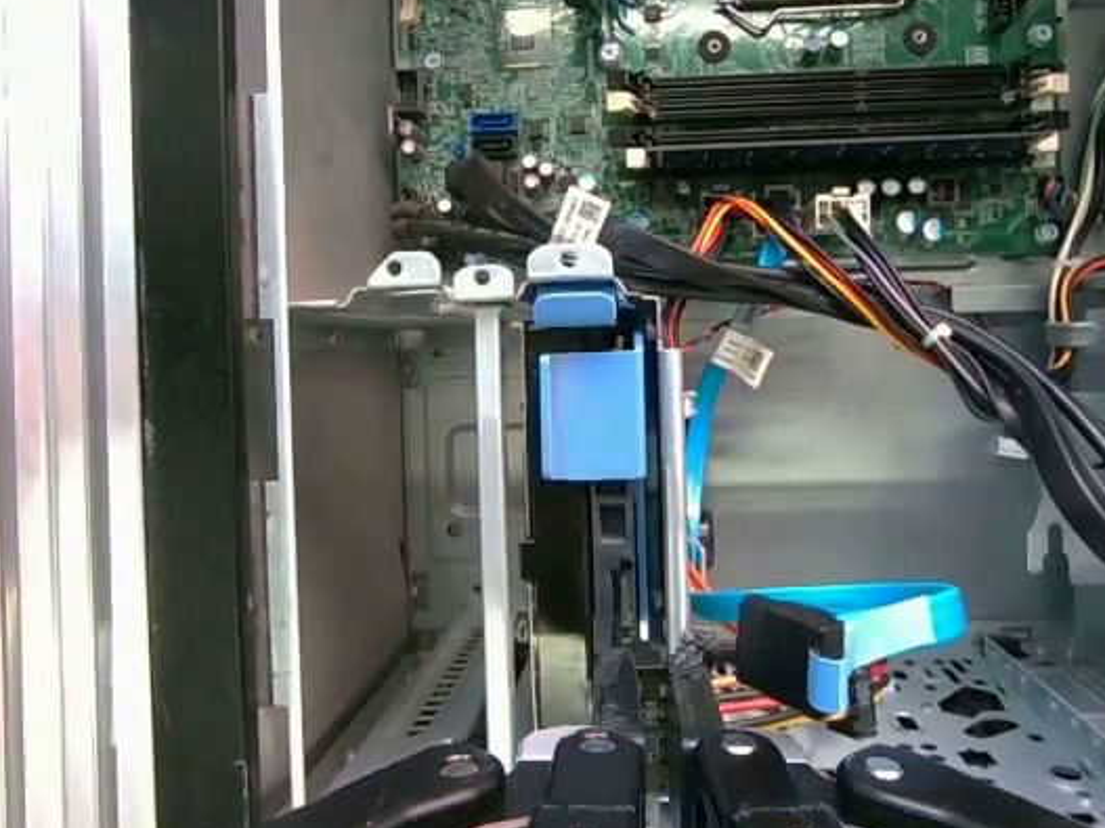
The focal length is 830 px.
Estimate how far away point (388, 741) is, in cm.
21.6
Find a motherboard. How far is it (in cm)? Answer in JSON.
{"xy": [814, 32], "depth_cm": 30.3}
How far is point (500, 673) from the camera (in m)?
0.175
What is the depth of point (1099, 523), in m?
0.200
